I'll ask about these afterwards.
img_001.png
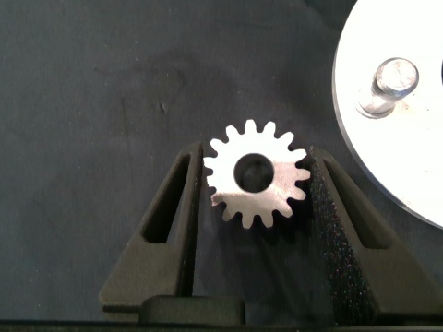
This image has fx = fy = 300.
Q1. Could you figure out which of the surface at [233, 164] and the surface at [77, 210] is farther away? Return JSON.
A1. {"estimate": "surface at [77, 210]"}

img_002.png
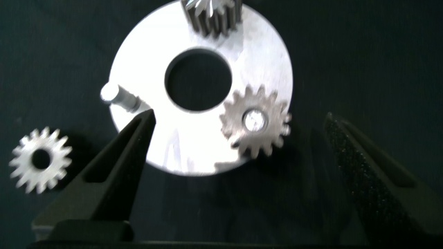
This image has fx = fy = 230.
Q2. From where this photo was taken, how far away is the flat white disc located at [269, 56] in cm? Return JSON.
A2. {"estimate_cm": 15.9}

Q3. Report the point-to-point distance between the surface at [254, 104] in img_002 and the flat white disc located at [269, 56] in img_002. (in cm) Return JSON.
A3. {"estimate_cm": 5.0}

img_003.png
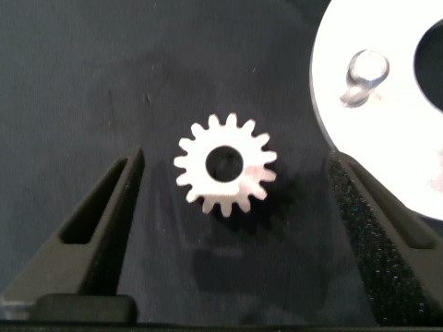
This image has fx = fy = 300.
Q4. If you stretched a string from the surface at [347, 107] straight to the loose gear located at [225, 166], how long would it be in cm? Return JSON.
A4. {"estimate_cm": 6.1}

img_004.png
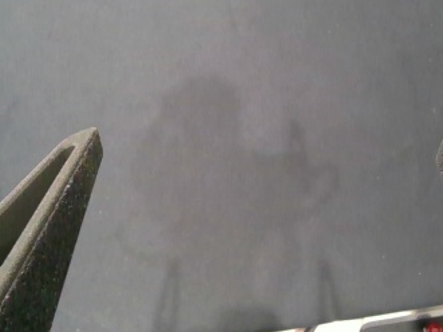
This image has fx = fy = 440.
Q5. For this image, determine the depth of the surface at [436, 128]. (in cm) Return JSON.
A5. {"estimate_cm": 33.7}

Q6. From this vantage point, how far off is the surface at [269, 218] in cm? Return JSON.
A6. {"estimate_cm": 32.3}

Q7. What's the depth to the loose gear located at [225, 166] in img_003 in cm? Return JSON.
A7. {"estimate_cm": 14.5}

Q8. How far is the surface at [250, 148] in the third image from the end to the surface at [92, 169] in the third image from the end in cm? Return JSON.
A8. {"estimate_cm": 7.8}

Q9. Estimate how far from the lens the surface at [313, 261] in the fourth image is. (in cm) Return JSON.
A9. {"estimate_cm": 31.5}

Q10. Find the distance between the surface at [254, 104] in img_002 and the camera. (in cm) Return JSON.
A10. {"estimate_cm": 12.9}

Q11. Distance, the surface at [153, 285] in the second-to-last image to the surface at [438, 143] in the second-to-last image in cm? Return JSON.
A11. {"estimate_cm": 14.4}

